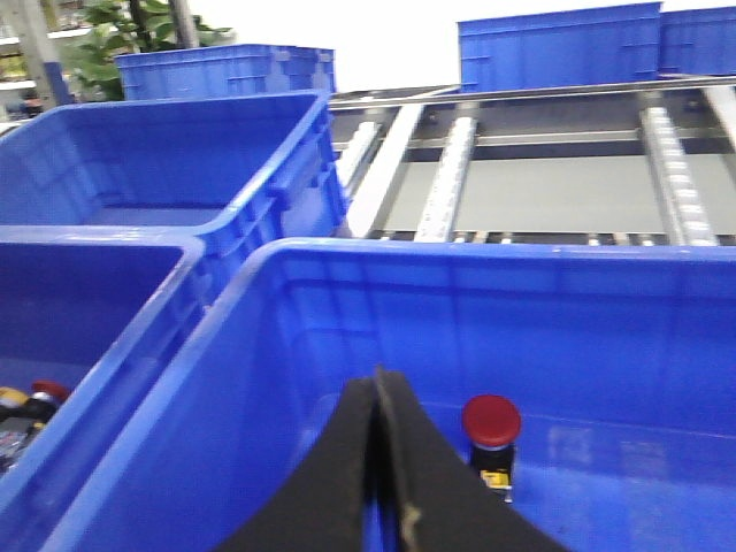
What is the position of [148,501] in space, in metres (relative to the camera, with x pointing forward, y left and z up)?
(0.294, 0.111, -0.123)

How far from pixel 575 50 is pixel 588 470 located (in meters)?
1.125

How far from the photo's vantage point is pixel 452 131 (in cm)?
98.7

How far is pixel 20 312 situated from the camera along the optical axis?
558 millimetres

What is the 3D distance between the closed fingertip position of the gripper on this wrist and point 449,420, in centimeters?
36.7

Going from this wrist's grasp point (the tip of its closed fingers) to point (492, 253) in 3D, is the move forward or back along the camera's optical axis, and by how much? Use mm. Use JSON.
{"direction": "forward", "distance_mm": 259}

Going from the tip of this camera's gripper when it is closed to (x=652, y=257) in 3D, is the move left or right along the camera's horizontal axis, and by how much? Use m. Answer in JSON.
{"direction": "right", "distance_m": 0.172}

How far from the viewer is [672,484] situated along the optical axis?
39.5 cm

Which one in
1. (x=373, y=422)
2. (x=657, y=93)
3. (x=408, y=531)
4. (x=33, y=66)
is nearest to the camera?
(x=408, y=531)

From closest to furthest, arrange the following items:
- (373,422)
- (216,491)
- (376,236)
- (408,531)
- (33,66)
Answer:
1. (408,531)
2. (373,422)
3. (216,491)
4. (376,236)
5. (33,66)

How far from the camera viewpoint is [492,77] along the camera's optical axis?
1359 mm

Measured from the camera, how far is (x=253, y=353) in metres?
0.396

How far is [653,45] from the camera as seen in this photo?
4.088 ft

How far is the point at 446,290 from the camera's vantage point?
399mm

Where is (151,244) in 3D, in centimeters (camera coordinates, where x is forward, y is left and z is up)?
(45.5, 17.0, 1.5)

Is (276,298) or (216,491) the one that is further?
(276,298)

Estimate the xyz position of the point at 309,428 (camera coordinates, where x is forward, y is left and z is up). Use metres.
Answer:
(0.480, 0.046, -0.140)

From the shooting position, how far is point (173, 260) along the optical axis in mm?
457

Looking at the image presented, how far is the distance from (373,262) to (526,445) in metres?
0.187

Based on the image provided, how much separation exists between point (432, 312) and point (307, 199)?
26.9 cm

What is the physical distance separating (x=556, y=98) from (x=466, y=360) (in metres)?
0.689

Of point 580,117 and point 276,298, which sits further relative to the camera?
point 580,117

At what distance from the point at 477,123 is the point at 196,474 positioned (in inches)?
33.09

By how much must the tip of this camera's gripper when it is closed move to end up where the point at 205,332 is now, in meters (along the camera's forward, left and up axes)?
(0.238, 0.102, -0.012)

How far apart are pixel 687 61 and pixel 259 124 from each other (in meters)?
1.327

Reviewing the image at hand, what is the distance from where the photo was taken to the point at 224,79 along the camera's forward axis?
152.2 centimetres
